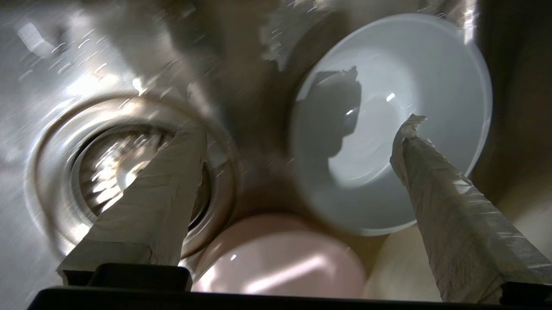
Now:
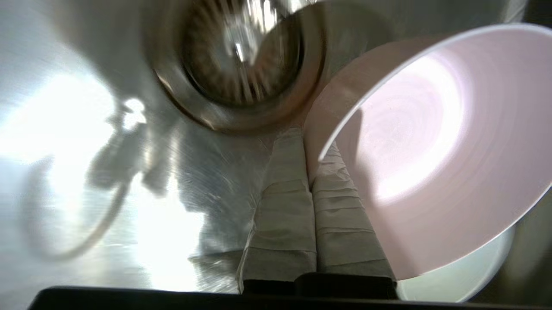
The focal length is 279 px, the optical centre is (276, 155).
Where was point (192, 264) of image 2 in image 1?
out of view
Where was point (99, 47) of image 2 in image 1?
out of view
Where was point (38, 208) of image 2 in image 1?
out of view
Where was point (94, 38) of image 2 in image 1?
out of view
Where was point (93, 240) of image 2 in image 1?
out of view
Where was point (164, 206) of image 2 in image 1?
out of view
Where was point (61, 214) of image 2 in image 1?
out of view
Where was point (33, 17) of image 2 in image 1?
out of view
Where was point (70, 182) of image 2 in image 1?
out of view
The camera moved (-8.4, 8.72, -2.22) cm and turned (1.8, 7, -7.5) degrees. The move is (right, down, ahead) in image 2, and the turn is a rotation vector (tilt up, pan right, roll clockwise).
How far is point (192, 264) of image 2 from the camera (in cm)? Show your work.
Same point in image 1: out of view, so can't triangulate
Depth by eye ~ 22.0 cm
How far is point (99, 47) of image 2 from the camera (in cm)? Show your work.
Same point in image 1: out of view, so can't triangulate
Depth by eye ~ 15.4 cm
